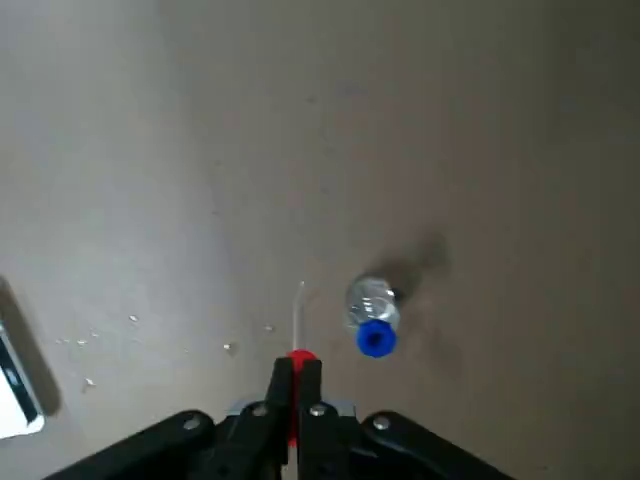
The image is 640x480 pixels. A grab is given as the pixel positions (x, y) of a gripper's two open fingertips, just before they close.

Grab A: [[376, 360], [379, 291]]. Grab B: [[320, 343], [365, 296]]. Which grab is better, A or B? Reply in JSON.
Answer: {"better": "A", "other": "slips"}

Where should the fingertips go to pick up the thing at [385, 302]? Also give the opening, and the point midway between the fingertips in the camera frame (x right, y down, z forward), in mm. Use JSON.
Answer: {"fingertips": [[349, 348], [396, 302]], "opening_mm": 67, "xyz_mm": [51, 83, 383]}

